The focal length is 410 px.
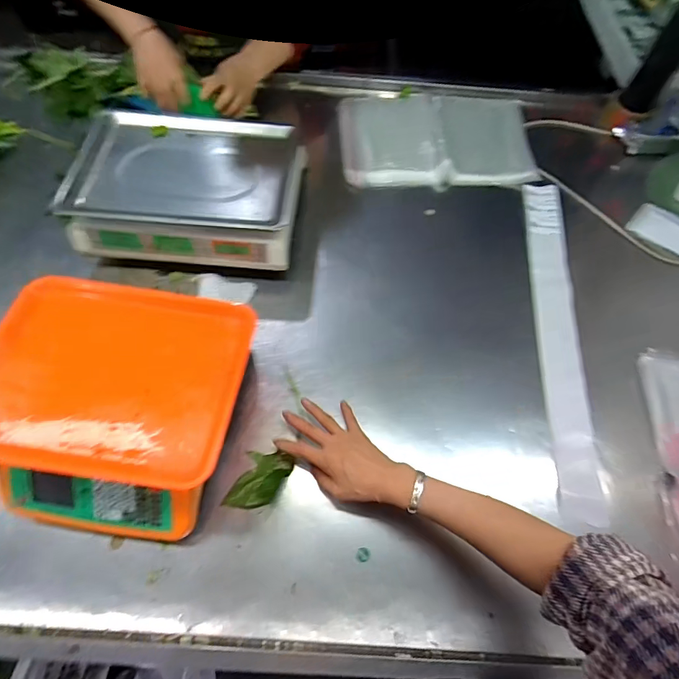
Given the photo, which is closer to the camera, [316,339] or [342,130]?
[316,339]

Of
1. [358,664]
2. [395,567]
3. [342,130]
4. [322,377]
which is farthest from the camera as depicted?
[342,130]

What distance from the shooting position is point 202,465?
17.43 inches

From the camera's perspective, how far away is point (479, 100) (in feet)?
2.753

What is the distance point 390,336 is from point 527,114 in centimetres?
56.3

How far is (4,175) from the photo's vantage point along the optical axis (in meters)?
0.802

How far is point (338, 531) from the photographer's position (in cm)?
51.1

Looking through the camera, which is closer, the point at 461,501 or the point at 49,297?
the point at 461,501

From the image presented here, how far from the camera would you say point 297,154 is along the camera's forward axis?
693 mm

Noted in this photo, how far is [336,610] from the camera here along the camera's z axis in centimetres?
46.7

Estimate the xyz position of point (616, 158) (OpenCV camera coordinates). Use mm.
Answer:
(531, -345, 777)

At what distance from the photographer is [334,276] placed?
0.695 metres

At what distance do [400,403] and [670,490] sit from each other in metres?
0.374

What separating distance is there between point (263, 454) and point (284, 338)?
7.02 inches

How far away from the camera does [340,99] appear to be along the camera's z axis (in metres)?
0.869

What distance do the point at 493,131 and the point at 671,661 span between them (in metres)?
0.834

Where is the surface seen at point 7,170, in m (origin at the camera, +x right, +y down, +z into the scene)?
(-0.624, -0.315, 0.809)

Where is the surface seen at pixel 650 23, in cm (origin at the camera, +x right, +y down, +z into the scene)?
(64.3, -65.0, 84.4)

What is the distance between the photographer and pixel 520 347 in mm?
606

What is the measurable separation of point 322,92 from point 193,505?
2.723 ft

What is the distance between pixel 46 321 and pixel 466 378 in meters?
0.549

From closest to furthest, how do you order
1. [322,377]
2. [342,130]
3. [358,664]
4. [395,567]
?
[358,664] → [395,567] → [322,377] → [342,130]
